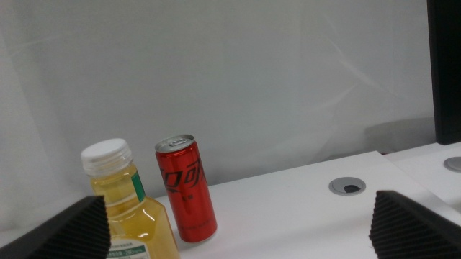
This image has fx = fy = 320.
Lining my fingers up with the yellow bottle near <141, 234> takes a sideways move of 84 mm to the left.
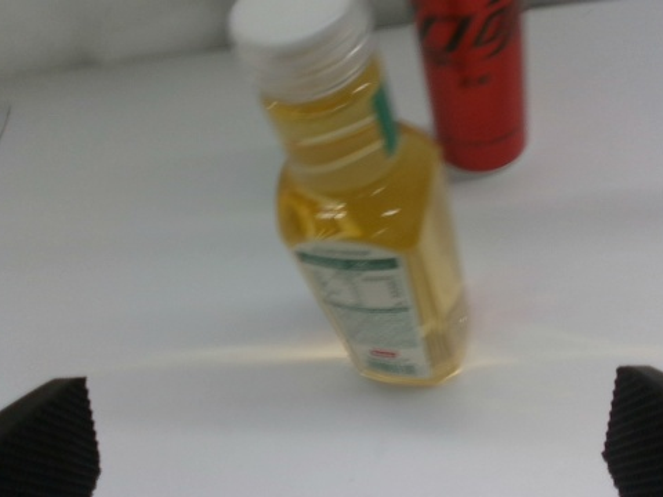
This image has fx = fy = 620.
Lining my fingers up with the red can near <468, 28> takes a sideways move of 57 mm to the right.
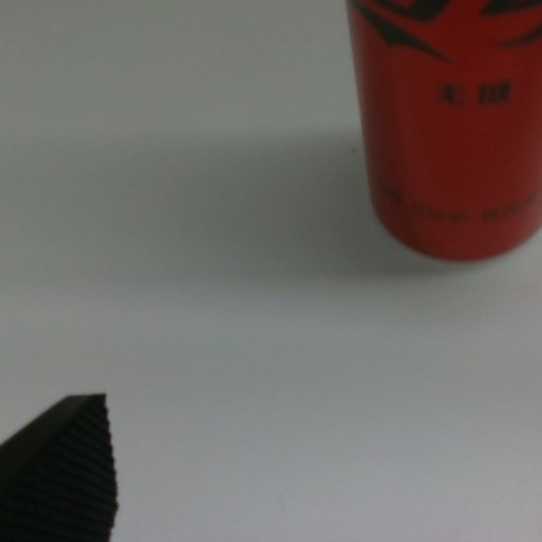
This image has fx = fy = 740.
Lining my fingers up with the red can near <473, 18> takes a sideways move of 23 mm to the right.
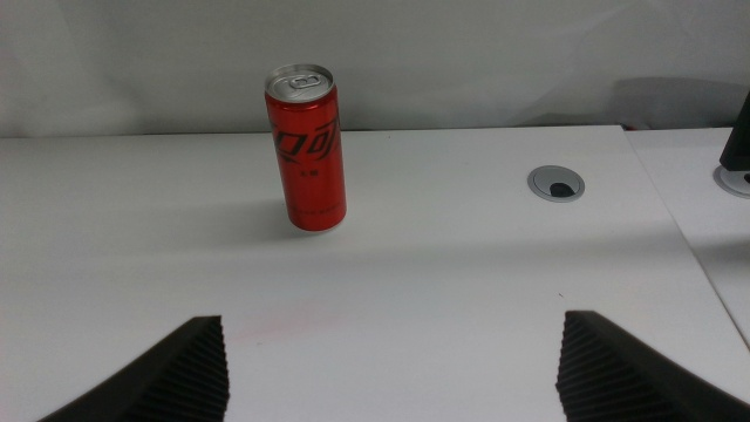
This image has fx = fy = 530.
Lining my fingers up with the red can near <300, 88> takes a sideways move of 64 mm to the left.
